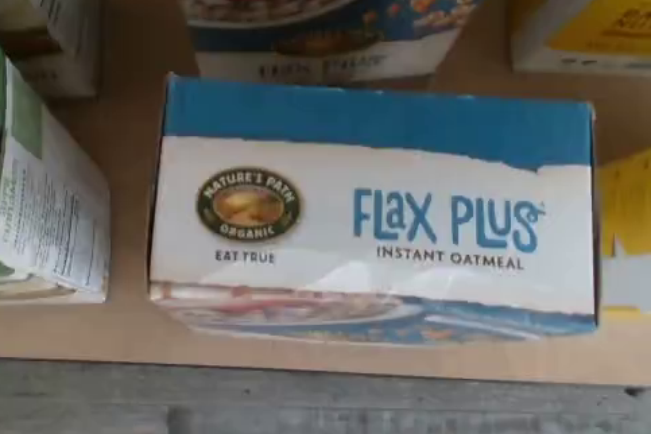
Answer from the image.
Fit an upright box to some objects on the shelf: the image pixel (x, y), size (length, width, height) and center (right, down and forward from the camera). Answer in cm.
- blue oatmeal box: [306, 213], [12.2, 7.1, 20.8], [0.4, 1.2, 33.1] cm

